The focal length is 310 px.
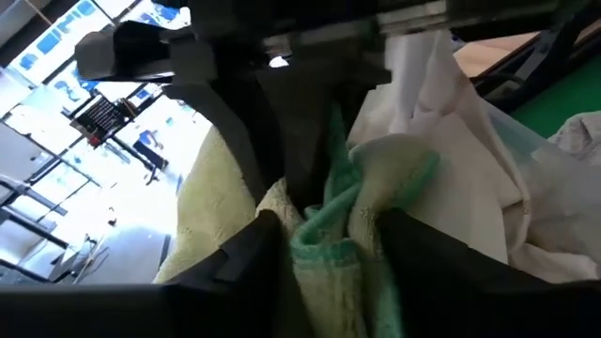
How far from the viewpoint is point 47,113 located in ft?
11.492

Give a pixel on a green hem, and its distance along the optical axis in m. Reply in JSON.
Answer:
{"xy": [325, 253], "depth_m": 0.088}

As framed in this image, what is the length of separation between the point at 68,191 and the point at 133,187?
705mm

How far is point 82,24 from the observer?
350.5 centimetres

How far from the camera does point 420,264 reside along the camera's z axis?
7.9cm

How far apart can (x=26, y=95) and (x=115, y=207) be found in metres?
1.635

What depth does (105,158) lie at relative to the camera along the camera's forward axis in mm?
3524

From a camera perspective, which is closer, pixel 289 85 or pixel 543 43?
pixel 289 85

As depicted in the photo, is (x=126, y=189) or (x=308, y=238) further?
(x=126, y=189)

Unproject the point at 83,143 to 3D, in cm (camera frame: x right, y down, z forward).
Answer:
(-252.0, -33.4, 344.7)

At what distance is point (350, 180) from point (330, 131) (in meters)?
0.019

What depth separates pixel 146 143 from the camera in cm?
347.4

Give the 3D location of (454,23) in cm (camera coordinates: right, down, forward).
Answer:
(4.1, -4.0, 8.1)

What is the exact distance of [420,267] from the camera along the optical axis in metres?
0.079

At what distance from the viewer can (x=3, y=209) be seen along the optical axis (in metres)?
3.166

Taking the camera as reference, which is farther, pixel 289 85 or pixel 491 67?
pixel 491 67

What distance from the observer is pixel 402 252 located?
0.285 feet

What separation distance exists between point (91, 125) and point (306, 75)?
4.085 m
